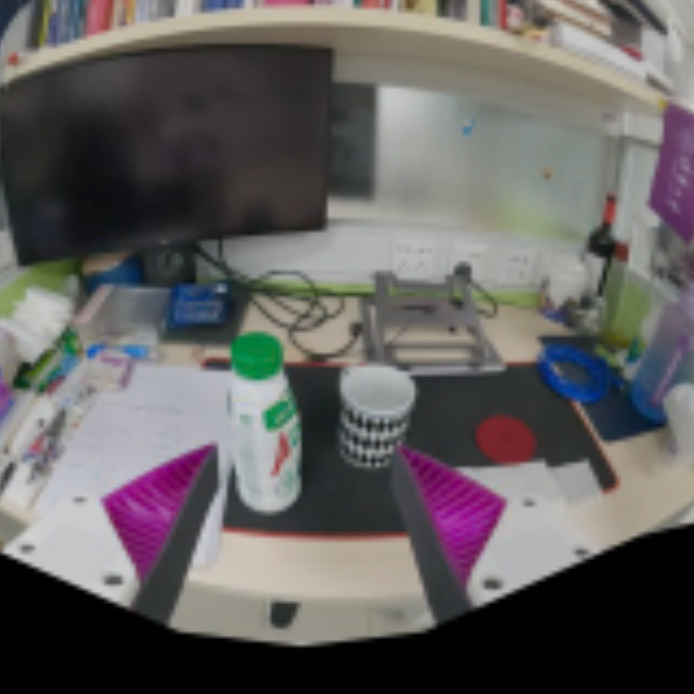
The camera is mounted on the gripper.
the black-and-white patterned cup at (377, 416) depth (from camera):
0.383 metres
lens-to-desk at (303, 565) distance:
0.328 metres
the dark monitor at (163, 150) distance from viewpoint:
0.477 metres
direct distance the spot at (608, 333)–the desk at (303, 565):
0.681 metres
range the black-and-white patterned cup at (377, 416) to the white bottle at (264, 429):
0.131 metres
